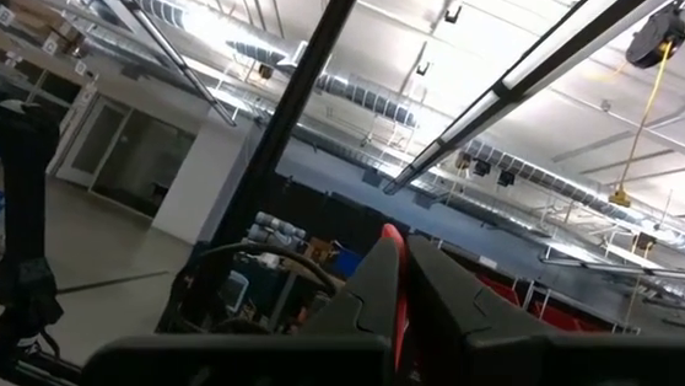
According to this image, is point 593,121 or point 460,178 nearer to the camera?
point 593,121

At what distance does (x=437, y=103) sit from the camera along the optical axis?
4.01 meters

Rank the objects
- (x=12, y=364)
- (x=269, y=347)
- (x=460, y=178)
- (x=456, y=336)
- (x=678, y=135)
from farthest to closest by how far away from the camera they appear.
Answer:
1. (x=460, y=178)
2. (x=678, y=135)
3. (x=12, y=364)
4. (x=456, y=336)
5. (x=269, y=347)

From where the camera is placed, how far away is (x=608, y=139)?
3.35m

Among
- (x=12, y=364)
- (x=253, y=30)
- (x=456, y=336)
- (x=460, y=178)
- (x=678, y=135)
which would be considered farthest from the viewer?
(x=460, y=178)

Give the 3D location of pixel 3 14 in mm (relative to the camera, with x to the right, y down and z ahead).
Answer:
(-2196, -1158, 2614)

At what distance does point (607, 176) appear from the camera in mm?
3882

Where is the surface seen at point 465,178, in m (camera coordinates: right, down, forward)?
(1.470, -0.168, 4.671)

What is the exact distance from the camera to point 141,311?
322.4cm

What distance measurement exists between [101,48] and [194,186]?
205.9cm

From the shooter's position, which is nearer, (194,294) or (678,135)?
(194,294)

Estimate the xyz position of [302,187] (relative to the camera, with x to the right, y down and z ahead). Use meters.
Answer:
(-0.466, -0.067, 4.737)

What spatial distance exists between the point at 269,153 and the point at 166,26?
454.3 centimetres

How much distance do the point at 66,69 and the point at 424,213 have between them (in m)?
3.89

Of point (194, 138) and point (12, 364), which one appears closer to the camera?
point (12, 364)

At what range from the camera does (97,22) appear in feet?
15.19

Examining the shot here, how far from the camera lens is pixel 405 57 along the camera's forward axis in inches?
139.32

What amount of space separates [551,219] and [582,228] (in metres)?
0.35

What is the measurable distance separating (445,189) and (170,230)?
3.66 meters

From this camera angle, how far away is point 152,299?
3564mm

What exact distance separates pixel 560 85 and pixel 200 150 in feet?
14.46

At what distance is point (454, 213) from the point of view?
4984 millimetres

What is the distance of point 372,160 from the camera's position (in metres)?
4.95
